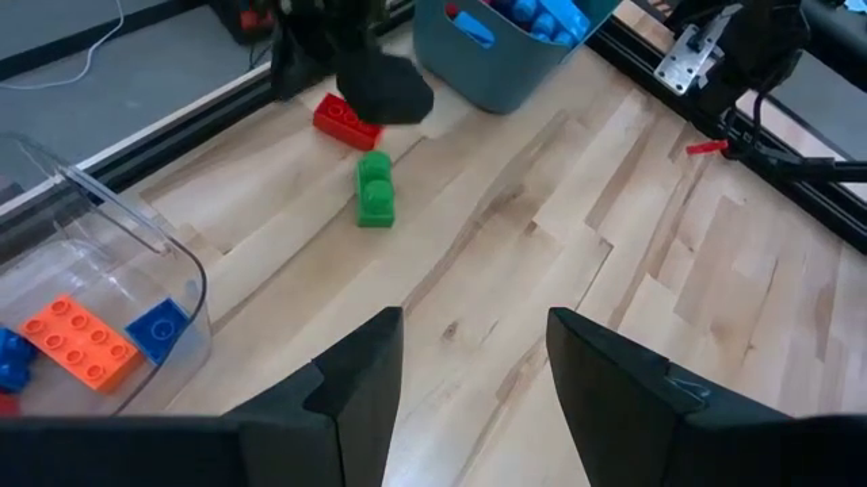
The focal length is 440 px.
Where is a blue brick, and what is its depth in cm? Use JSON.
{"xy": [160, 329], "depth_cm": 30.2}
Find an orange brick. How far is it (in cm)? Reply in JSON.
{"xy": [81, 342], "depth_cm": 28.1}
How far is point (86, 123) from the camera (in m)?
1.26
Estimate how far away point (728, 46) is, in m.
0.54
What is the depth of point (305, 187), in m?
0.40
